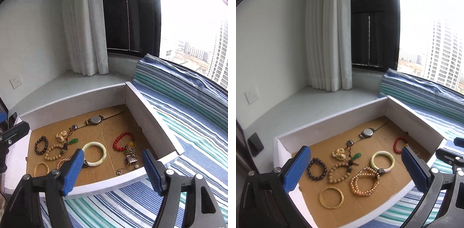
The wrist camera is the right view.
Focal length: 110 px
the green pendant at (357, 155) vs the curtain at (328, 52) farther = the curtain
range the green pendant at (357, 155) to the curtain at (328, 52) = 0.588m
viewer distance to the white box at (338, 119) = 0.368m
